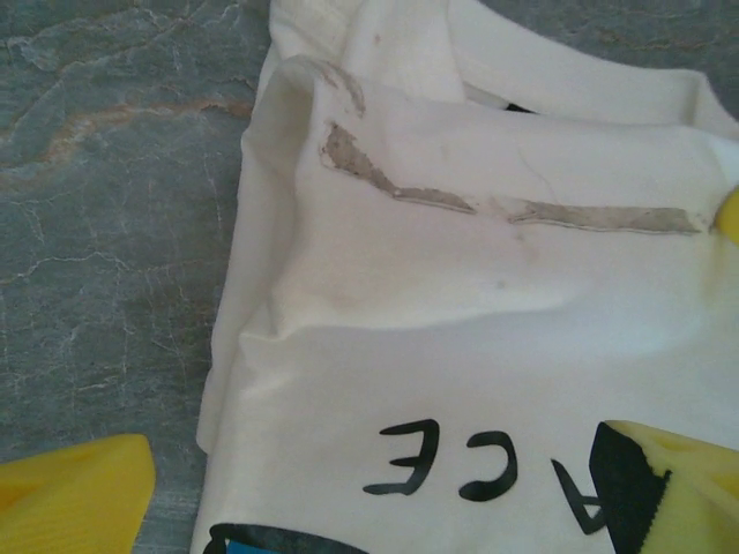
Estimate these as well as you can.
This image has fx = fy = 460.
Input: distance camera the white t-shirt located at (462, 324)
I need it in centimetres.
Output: 14.3
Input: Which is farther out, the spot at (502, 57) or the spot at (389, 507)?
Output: spot at (502, 57)
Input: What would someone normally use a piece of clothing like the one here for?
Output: It is worn on the upper body as everyday clothing.
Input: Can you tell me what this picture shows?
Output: A folded white shirt with dark printed letters and grayish marks lies on a gray-green, stone-like surface, with yellow gripper fingers at the bottom edges.
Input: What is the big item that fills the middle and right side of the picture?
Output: A folded white t-shirt
